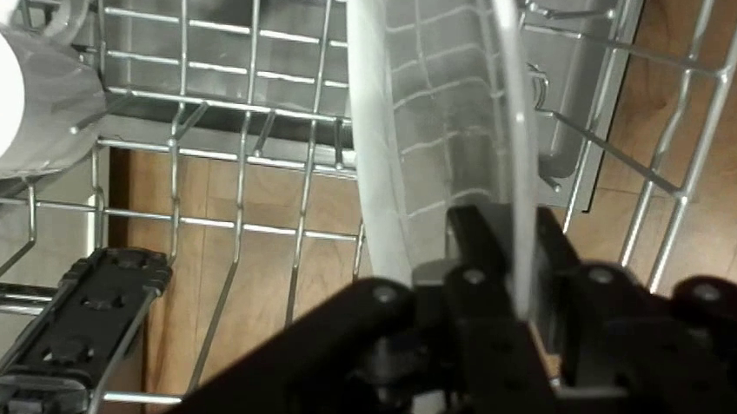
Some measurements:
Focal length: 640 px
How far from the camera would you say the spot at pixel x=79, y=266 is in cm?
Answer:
The camera is 38.9 cm from the spot at pixel x=79, y=266.
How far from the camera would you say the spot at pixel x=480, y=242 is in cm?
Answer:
The camera is 14.7 cm from the spot at pixel x=480, y=242.
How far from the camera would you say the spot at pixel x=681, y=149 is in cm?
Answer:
The camera is 102.3 cm from the spot at pixel x=681, y=149.
